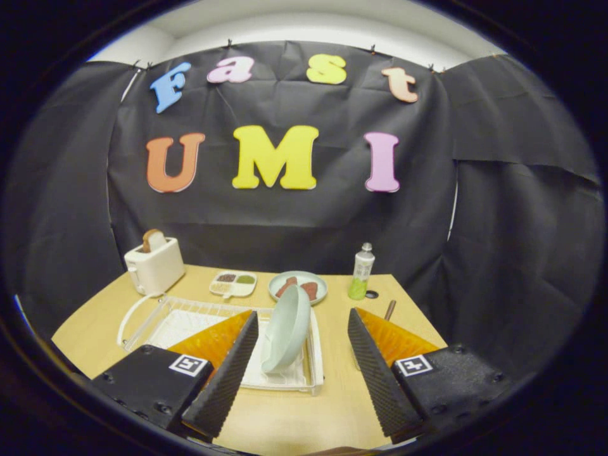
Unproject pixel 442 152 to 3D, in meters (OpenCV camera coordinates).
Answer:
(0.652, -0.414, 0.736)

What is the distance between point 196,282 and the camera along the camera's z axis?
0.631 m

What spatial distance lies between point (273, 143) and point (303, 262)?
581 millimetres

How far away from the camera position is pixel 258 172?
0.771m

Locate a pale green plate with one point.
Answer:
[286,329]

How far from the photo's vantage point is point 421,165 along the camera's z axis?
765 mm

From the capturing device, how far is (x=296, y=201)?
2.630 ft

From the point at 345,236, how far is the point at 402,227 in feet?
0.885

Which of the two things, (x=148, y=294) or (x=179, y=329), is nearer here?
(x=179, y=329)

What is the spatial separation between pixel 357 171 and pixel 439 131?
52.2cm

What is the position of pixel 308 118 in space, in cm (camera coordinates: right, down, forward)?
(1.5, -50.6, 70.6)

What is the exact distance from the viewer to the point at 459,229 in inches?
29.21

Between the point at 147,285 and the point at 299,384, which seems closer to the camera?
the point at 299,384

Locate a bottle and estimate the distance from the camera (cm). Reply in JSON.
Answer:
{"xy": [361, 273], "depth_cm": 58.2}

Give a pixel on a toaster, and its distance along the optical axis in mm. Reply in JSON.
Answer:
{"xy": [154, 268], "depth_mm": 488}

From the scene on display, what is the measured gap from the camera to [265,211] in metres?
0.807

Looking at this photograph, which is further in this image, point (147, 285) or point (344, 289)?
point (344, 289)

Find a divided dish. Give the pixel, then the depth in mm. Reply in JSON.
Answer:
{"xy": [233, 283], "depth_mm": 640}

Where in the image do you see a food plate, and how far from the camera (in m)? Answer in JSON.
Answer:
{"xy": [301, 280], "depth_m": 0.696}

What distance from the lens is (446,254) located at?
0.816m

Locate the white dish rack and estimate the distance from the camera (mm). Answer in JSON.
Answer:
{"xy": [180, 316], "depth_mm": 418}

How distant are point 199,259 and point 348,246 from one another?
677mm

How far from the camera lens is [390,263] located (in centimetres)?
88.0
